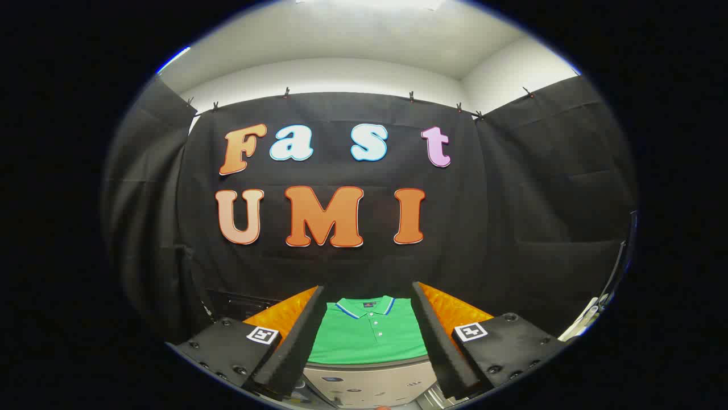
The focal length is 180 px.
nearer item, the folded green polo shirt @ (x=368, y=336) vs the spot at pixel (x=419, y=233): the folded green polo shirt @ (x=368, y=336)
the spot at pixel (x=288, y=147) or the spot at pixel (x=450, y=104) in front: the spot at pixel (x=288, y=147)
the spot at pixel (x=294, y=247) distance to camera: 83.6 cm
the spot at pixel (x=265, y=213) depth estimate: 81.1 cm
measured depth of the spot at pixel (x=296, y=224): 83.8 cm
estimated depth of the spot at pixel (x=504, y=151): 91.2 cm
